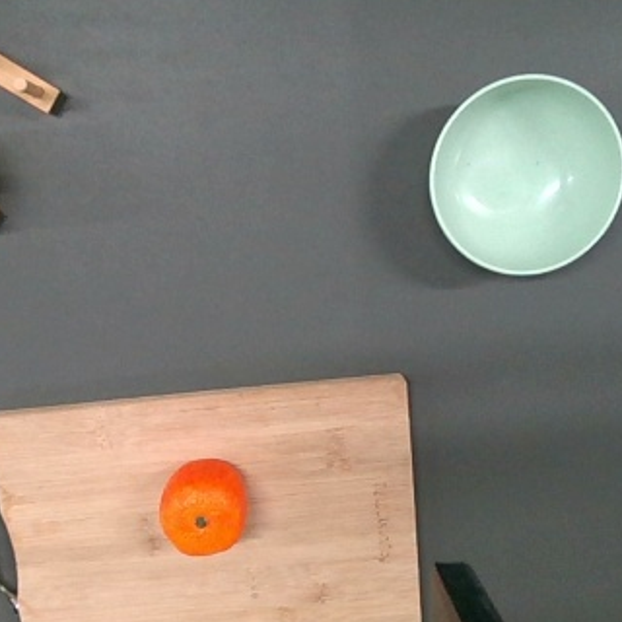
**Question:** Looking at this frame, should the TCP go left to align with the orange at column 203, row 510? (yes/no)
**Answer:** Yes.

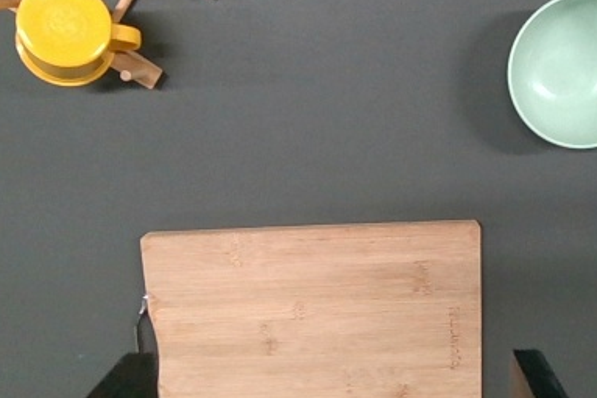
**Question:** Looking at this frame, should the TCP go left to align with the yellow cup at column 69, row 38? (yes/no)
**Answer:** Yes.

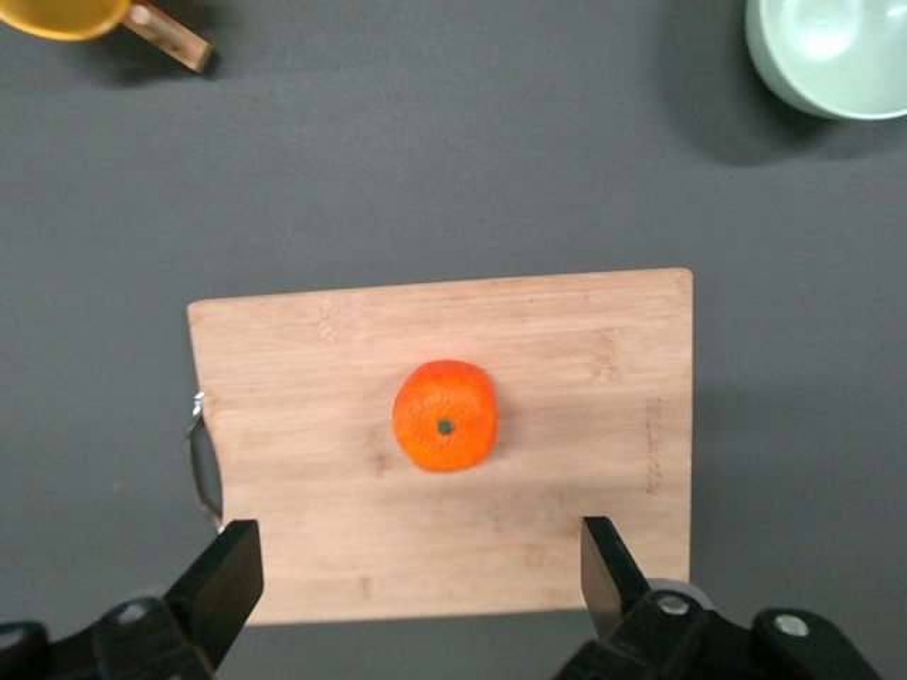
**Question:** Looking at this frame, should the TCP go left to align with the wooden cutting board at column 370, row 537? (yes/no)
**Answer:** Yes.

